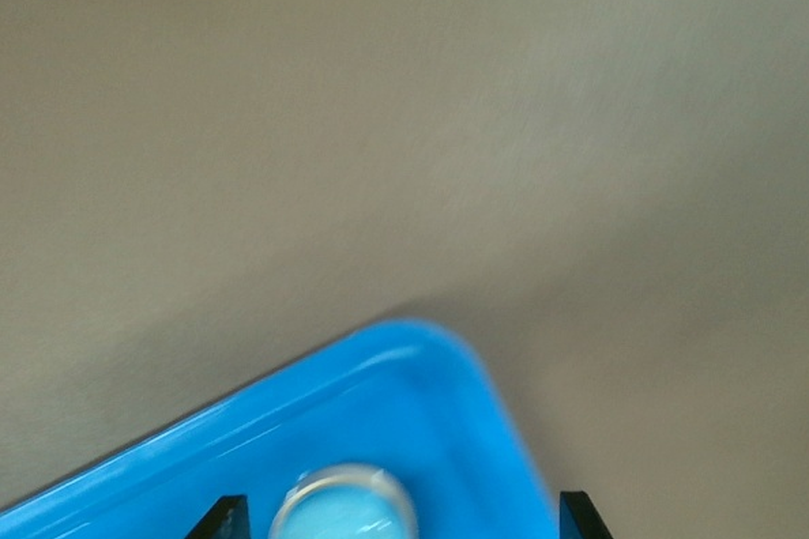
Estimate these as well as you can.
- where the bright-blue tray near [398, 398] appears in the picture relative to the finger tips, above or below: above
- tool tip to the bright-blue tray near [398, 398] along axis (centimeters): 8.2
